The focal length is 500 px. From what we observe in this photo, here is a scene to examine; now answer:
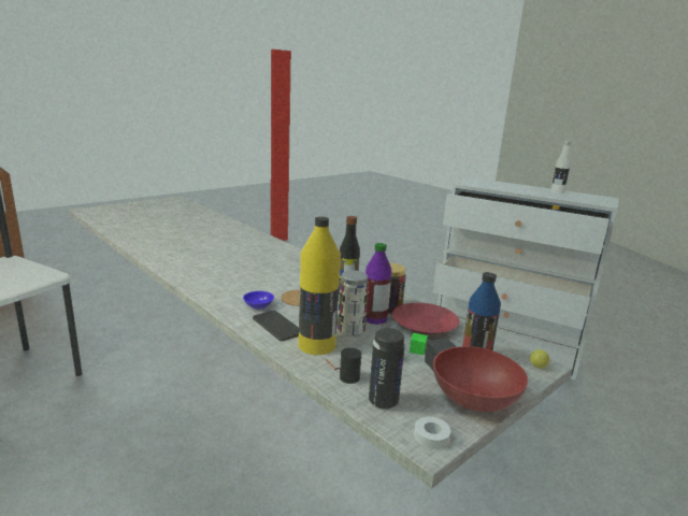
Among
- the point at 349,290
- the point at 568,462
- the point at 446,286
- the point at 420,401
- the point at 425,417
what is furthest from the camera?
the point at 446,286

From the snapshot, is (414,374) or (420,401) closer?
(420,401)

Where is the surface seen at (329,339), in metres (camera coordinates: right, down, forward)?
(-0.033, 0.185, 1.135)

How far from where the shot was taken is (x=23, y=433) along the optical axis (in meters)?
1.801

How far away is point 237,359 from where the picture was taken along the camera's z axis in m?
2.340

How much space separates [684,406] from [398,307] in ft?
5.444

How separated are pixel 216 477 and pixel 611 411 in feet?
5.340

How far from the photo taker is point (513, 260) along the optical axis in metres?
2.303

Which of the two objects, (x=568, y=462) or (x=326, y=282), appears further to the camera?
(x=568, y=462)

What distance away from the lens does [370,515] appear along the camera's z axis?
1.546 meters

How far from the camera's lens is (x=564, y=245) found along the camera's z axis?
2036 millimetres

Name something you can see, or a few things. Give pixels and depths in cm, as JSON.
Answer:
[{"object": "cylinder", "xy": [350, 366], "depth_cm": 102.3}, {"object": "jar", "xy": [353, 302], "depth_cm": 119.3}, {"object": "bottle", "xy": [483, 314], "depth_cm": 108.7}]

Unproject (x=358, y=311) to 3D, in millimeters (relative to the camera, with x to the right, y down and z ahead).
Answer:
(35, 128, 1203)

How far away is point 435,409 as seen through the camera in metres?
0.973

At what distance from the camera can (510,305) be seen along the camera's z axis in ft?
7.181

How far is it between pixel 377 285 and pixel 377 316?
0.287ft

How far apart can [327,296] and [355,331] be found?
174 mm

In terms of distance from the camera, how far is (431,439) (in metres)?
0.862
